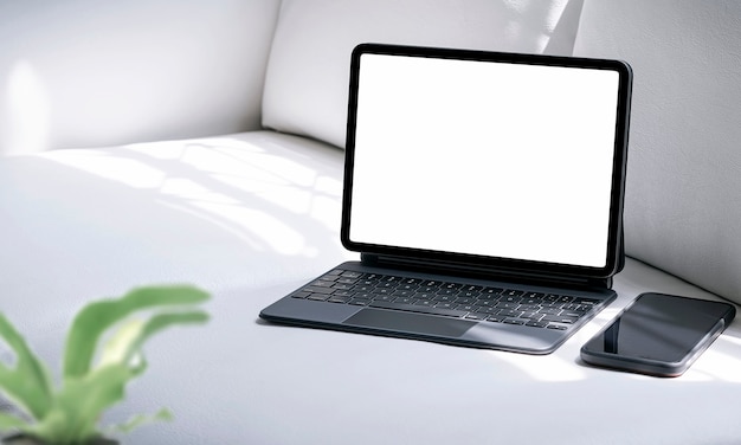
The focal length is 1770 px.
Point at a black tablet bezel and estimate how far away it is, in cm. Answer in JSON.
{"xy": [483, 259], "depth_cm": 157.0}
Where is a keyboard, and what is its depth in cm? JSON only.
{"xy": [449, 300], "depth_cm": 151.7}
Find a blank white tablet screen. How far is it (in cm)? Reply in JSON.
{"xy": [484, 159], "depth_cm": 158.8}
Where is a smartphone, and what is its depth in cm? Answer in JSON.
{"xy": [658, 334], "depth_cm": 143.3}
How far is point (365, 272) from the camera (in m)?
1.593
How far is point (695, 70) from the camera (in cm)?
156.6
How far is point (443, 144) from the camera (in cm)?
160.6
